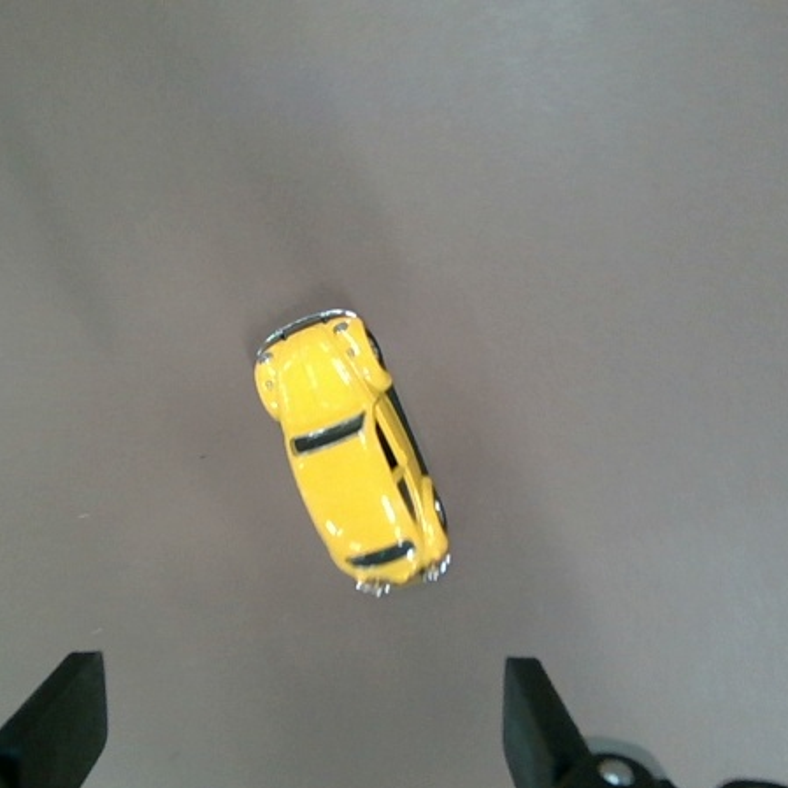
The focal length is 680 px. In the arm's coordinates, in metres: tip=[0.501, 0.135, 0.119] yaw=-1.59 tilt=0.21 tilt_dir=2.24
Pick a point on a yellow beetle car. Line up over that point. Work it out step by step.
Yellow beetle car: pixel (325, 385)
Spot straight below the gripper: (362, 529)
Error right in the picture ≈ -0.014 m
Error up in the picture ≈ 0.052 m
Picture right, in the arm's axes = (cos(yaw), sin(yaw)) = (cos(-1.59), sin(-1.59)) = (-0.019, -1.000)
Picture up, in the arm's axes = (-sin(yaw), cos(yaw)) = (1.000, -0.019)
Move = error right · picture right + error up · picture up = -0.014 · (-0.019, -1.000) + 0.052 · (1.000, -0.019) = (0.052, 0.013) m
New position = tip + move = (0.501, 0.135) + (0.052, 0.013) = (0.553, 0.148) m
Distance to move = √(0.052² + 0.013²) = 0.054 m
Lined up before the move (within 0.02 m)? 0.054 ≥ 0.02, so no
